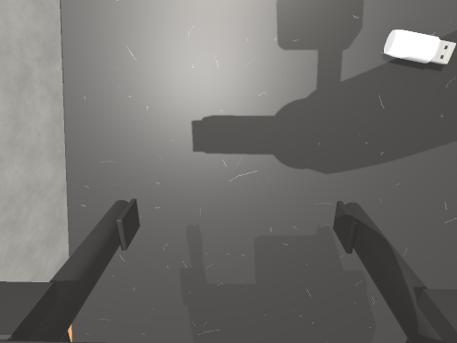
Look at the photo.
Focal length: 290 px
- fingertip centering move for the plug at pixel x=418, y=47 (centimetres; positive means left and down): [-11.8, -7.1]
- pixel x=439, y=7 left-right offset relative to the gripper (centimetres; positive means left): -13.2
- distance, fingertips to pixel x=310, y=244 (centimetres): 15.9
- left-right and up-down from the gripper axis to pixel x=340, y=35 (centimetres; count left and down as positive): [-7.1, -7.9]
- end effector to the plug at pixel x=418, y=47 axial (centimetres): 9.4
